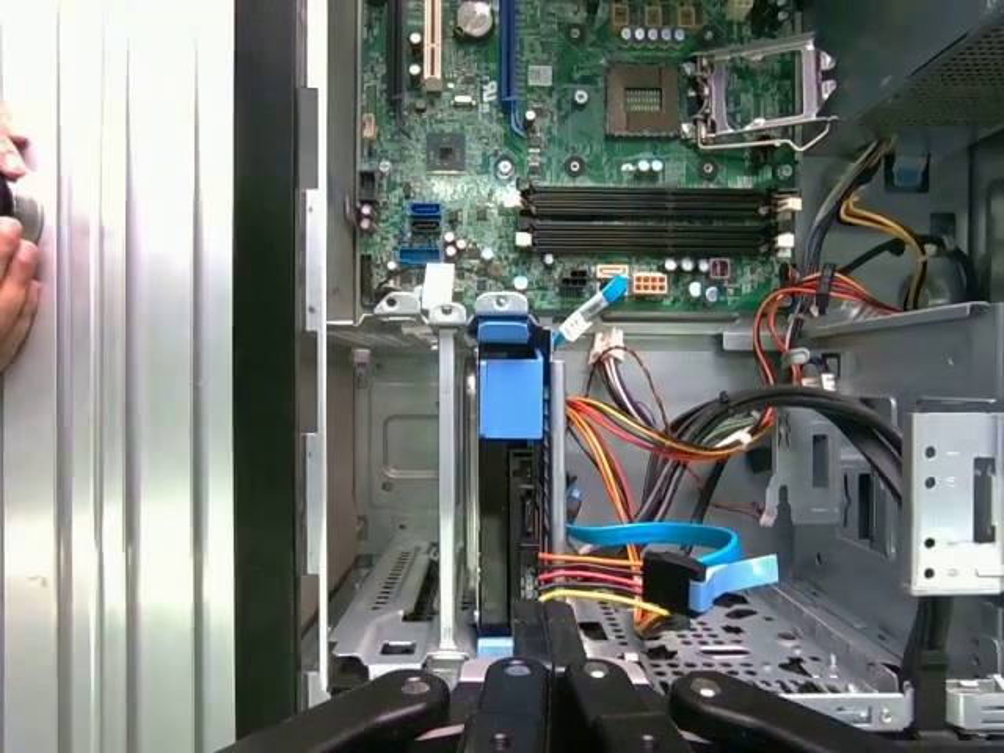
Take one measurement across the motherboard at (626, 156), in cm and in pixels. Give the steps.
True size ≈ 24.3 cm
Edges: (360, 156), (796, 156)
Size in pixels = 796 - 360 = 436 px
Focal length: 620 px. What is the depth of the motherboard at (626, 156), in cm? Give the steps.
Distance = focal length * true size / size in pixels = 620 * 24.3 / 436 = 34.6 cm
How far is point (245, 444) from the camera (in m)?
0.187
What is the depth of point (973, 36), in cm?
23.5
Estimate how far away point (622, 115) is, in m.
0.343
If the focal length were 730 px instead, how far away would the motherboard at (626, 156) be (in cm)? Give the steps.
Distance = focal length * true size / size in pixels = 730 * 24.3 / 436 = 40.7 cm
